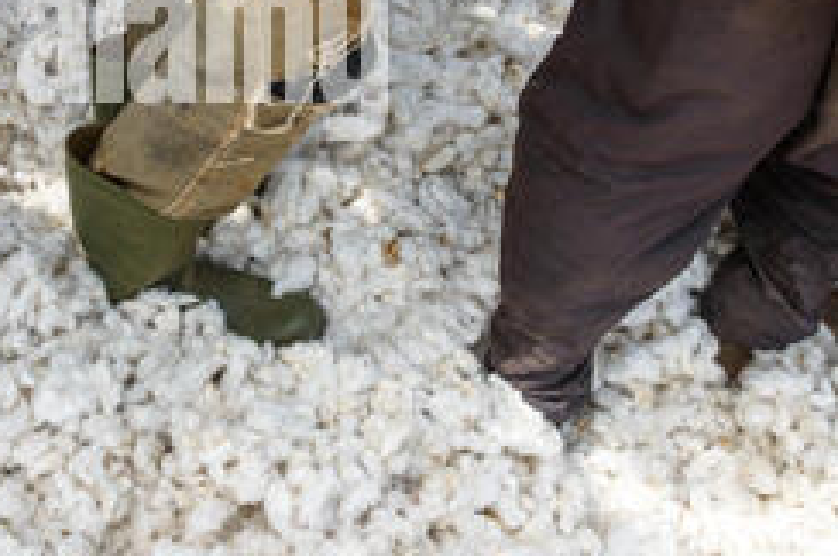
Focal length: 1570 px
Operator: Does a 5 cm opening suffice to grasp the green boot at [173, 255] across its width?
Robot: No
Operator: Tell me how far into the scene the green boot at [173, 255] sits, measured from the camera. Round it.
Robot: Around 179 cm
